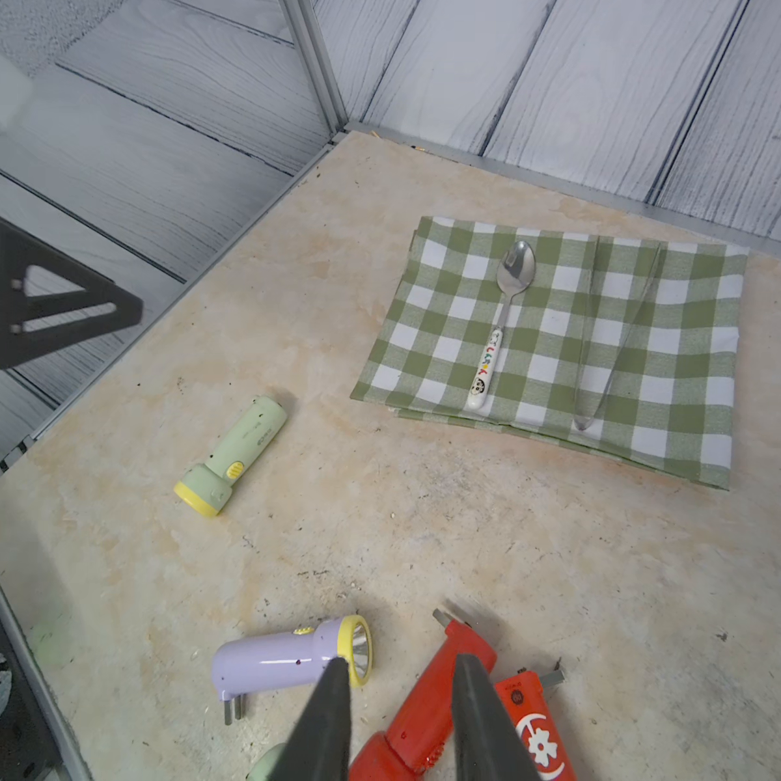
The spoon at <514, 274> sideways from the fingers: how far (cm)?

Should be 10.5 centimetres to the right.

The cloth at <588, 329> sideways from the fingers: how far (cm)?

Should be 16.6 centimetres to the right.

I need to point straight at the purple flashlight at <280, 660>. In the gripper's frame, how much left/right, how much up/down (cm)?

Shift 9.4 centimetres to the left and 20.8 centimetres down.

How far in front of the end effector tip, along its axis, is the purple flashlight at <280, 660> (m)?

0.152 metres from the fingertips.

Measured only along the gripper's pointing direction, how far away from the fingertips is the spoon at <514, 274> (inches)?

The spoon at <514, 274> is 15.1 inches ahead.

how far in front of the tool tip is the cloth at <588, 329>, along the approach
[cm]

About 33.1 centimetres, forward only.

